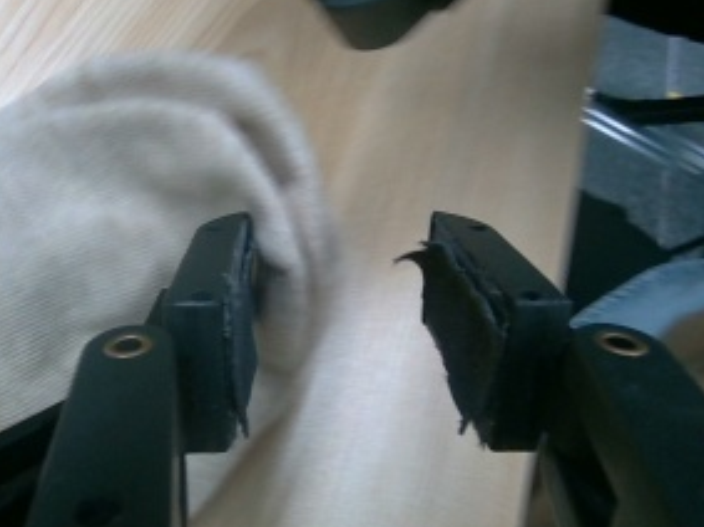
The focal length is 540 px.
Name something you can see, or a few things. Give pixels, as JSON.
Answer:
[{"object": "sock", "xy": [46, 229]}]

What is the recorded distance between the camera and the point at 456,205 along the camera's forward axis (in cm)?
17.7

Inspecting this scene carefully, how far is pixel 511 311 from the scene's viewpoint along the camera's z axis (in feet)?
0.238

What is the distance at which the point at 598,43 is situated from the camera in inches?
8.93

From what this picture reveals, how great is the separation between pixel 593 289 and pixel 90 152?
25.3cm

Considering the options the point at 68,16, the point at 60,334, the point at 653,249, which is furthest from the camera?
the point at 653,249

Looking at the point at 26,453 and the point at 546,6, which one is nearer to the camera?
the point at 26,453

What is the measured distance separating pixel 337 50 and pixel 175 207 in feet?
0.367

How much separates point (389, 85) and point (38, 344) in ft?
0.452

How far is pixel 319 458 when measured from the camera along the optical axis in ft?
0.446

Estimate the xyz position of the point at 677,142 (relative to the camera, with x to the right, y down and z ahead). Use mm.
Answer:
(628, -234, 1107)

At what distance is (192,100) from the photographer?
8.7cm

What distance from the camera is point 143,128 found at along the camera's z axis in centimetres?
8.7

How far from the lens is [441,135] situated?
18.4cm

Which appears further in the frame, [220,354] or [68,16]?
[68,16]

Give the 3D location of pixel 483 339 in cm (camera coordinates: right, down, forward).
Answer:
(1.8, 1.1, 7.7)

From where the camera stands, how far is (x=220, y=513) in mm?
124

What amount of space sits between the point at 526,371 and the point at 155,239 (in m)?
0.063
